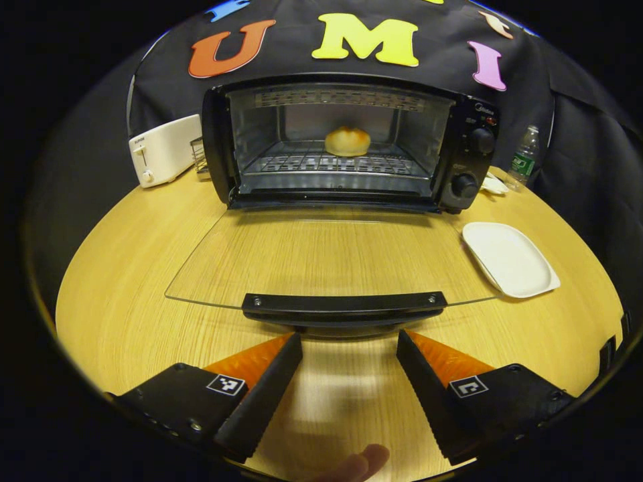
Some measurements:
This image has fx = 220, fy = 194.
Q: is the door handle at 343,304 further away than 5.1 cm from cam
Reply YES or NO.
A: YES.
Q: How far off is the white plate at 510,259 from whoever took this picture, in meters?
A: 0.180
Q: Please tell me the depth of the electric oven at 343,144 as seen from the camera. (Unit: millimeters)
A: 263
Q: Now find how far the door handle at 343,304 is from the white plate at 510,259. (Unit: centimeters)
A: 21.7
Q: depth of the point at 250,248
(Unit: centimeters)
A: 22.1
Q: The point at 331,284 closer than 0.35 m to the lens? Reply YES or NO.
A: YES.
